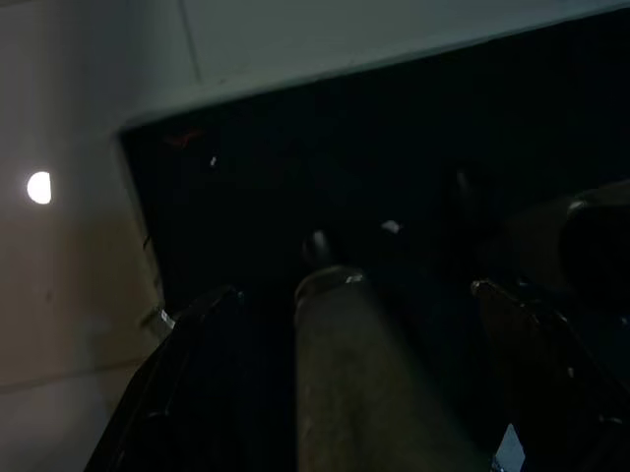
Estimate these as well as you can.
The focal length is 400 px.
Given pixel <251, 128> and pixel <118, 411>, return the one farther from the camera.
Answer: pixel <251, 128>
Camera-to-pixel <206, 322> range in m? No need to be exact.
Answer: 0.08
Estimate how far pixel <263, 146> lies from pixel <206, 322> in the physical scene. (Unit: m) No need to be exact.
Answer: 0.55
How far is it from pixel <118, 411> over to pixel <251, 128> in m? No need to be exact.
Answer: 0.57
